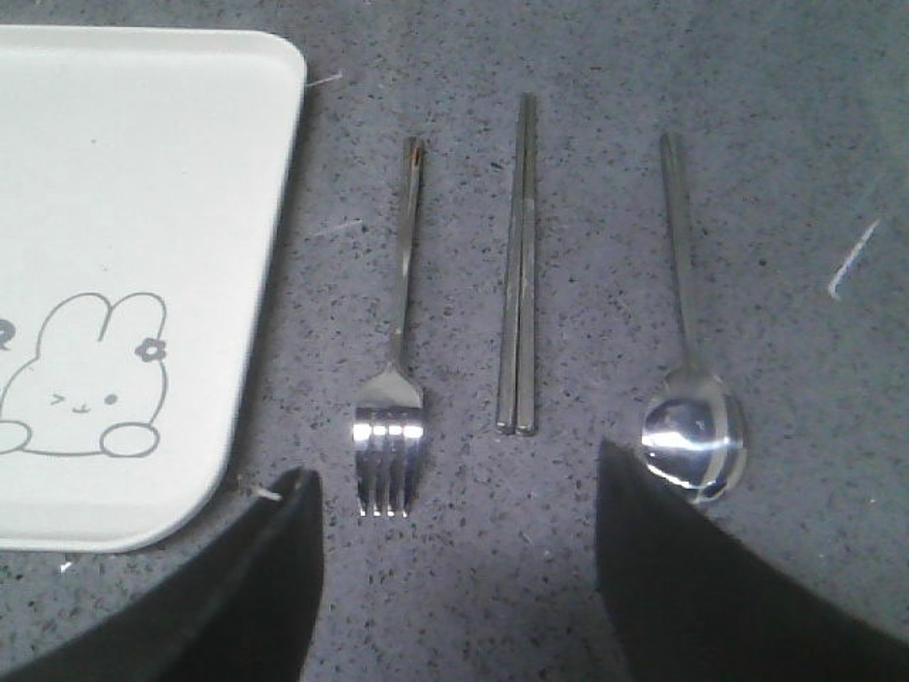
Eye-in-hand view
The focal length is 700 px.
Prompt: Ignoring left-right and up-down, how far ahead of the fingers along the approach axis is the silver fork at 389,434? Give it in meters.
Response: 0.128

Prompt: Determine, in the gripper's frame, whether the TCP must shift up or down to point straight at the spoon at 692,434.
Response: down

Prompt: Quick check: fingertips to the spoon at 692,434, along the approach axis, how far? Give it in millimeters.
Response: 129

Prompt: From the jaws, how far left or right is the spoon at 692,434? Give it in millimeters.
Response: right: 84

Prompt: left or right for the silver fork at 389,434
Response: left

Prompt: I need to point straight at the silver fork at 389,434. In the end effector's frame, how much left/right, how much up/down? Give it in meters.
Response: left: 0.026; down: 0.057

